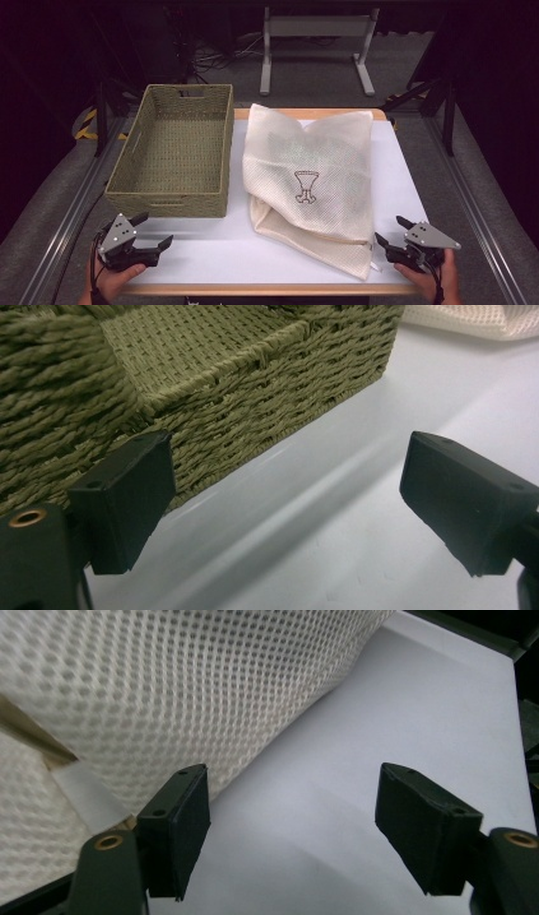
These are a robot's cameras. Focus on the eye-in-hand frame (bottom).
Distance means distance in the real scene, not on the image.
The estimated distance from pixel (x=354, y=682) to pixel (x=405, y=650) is 12 cm.
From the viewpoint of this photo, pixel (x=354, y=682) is 25 cm away.
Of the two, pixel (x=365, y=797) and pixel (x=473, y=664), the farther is pixel (x=473, y=664).
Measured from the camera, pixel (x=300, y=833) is 14 cm away.
